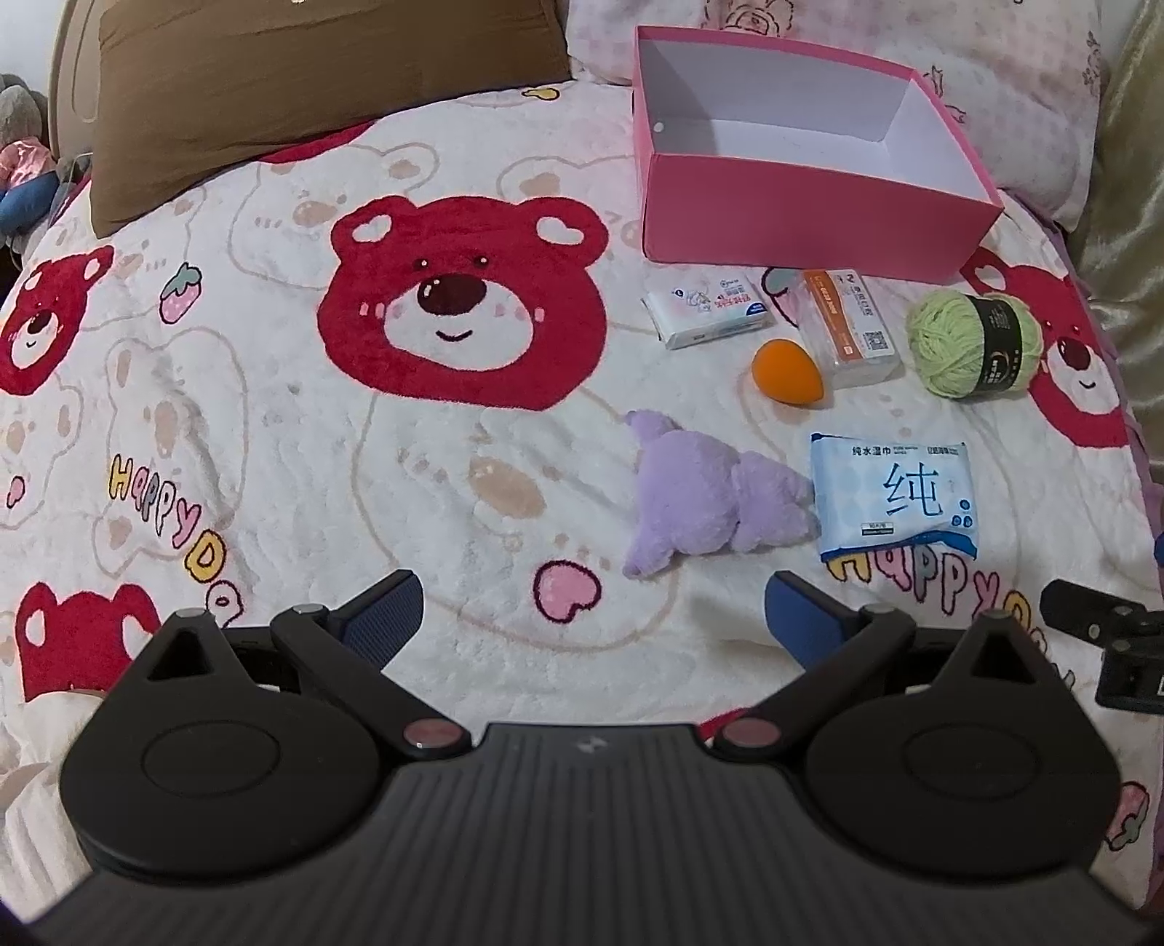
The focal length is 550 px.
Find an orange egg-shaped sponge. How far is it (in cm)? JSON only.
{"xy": [790, 370], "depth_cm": 33.6}
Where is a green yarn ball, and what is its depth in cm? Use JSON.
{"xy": [972, 343], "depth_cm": 31.0}
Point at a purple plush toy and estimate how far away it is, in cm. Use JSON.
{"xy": [710, 503], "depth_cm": 29.4}
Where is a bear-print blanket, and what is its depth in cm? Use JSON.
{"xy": [364, 437], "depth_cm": 34.8}
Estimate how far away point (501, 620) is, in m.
0.30
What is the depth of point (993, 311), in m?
0.31
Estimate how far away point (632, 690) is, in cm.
28.1
